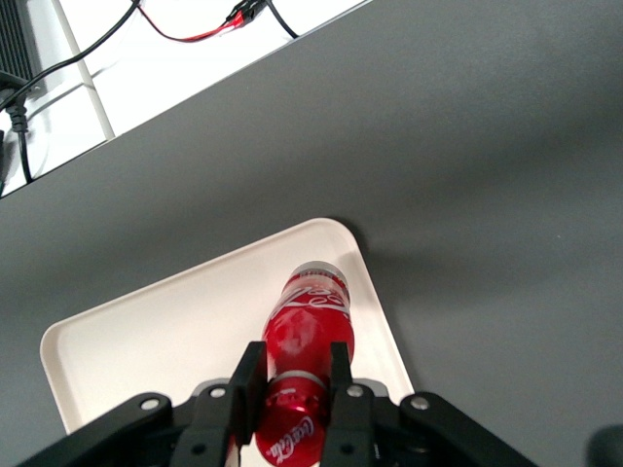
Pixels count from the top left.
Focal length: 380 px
[request] The bottle at (311,336) is less than 0.34 m from camera, true?
A: No
B: Yes
[reply] B
[request] Which is the far one, the tray at (156,341) or the spot at pixel (315,387)?
A: the tray at (156,341)
B: the spot at pixel (315,387)
[reply] A
[request] Depth of the spot at pixel (274,107) from the viewer?
A: 0.25 m
B: 0.36 m
C: 0.18 m
[reply] B
[request] Compared with the spot at pixel (310,158), is the spot at pixel (42,105) farther from the camera?
A: Yes
B: No
[reply] A
[request] Give the 3D distance separating the bottle at (311,336) and the tray at (156,341).
A: 0.58 m
B: 0.28 m
[reply] B
[request] How far does the spot at pixel (274,107) sit from the spot at pixel (315,387)?
A: 0.42 m
B: 0.20 m
C: 0.29 m
[reply] C
[request] Estimate how far from the lens the spot at pixel (408,386) is.
A: 0.33 m
B: 0.19 m
C: 0.58 m
[reply] A
[request] Depth of the spot at pixel (225,67) from the viewer?
A: 0.62 m
B: 0.24 m
C: 1.01 m
D: 0.38 m
[reply] D
